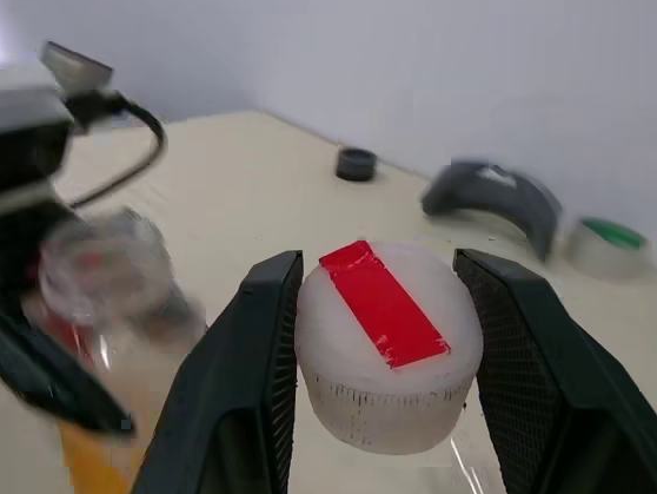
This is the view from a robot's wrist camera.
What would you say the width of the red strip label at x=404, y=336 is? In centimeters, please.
1.0 centimeters
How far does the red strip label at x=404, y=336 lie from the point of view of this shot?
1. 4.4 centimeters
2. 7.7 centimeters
2.
